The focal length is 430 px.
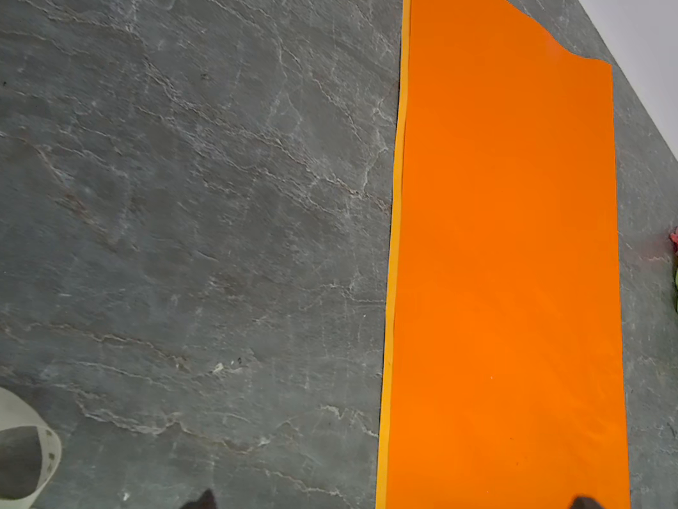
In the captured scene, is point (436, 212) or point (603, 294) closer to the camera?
point (436, 212)

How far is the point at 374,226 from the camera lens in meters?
0.288

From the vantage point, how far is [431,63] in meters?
0.340

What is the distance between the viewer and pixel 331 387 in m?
0.253

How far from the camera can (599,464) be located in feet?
1.226

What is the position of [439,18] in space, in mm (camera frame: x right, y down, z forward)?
(83, -176, 352)

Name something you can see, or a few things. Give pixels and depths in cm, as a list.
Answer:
- orange paper wrap [502,301]: 34.2 cm

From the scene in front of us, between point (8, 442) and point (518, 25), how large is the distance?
1.539ft

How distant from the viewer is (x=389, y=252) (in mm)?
291

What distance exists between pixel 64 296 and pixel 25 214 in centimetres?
3.5

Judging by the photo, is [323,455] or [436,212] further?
[436,212]

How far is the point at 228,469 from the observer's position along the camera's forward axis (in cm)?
21.8

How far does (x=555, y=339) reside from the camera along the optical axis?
370 mm

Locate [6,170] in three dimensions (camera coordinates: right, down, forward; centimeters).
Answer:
(-13.6, -3.2, 19.6)

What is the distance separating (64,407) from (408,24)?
31.5cm

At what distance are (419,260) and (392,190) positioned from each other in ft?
0.164

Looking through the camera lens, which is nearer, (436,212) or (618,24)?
(436,212)

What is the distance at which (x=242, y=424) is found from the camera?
0.225m
